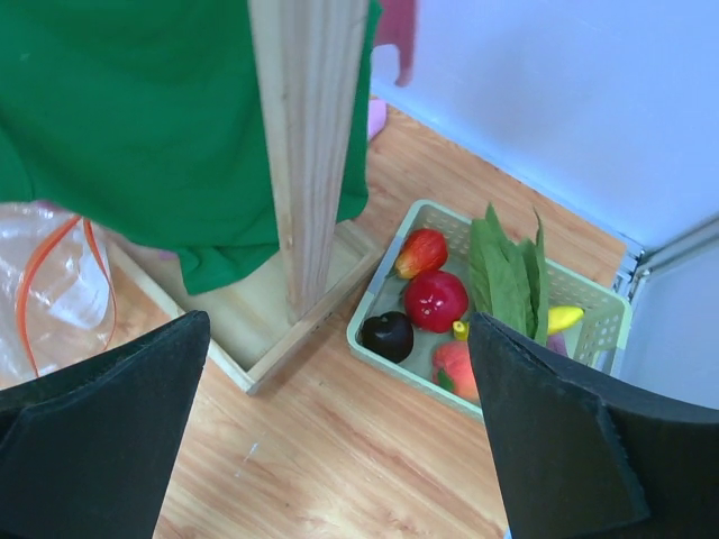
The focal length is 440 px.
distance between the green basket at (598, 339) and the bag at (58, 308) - 65.6 centimeters
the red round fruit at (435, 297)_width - 7.5 centimeters
